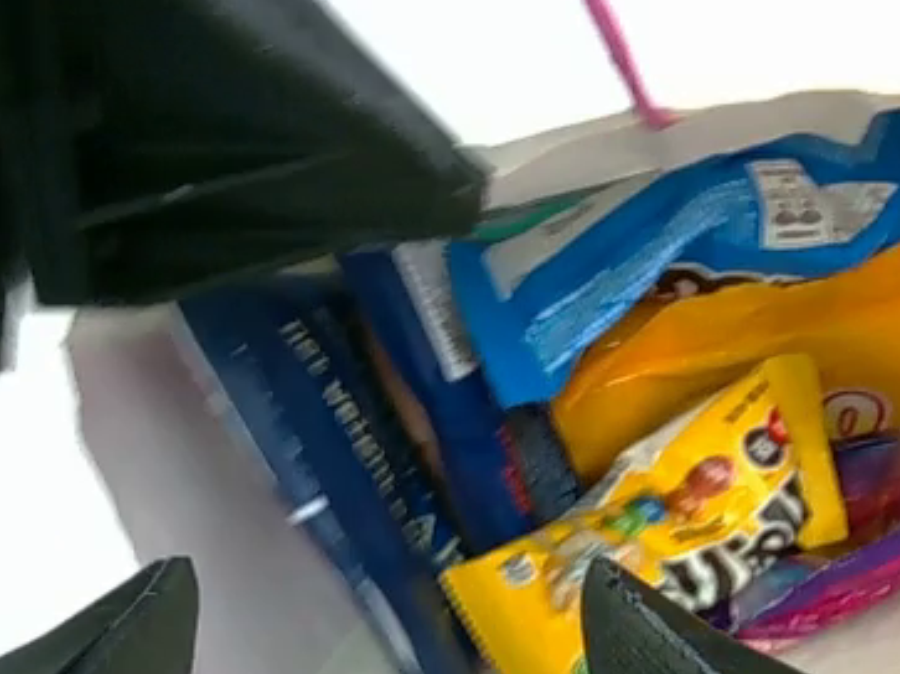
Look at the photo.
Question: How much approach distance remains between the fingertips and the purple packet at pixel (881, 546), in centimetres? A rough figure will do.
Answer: approx. 7 cm

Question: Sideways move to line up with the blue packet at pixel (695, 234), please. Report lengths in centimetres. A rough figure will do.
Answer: 8 cm right

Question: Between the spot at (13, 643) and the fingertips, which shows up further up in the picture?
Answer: the fingertips

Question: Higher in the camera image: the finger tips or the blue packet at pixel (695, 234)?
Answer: the blue packet at pixel (695, 234)

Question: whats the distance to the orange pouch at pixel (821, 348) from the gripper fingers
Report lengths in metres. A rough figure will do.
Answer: approx. 0.18 m

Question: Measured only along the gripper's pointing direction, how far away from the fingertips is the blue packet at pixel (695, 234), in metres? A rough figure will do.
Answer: approx. 0.13 m

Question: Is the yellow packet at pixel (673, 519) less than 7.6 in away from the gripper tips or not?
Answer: yes

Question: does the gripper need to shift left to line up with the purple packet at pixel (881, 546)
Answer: no

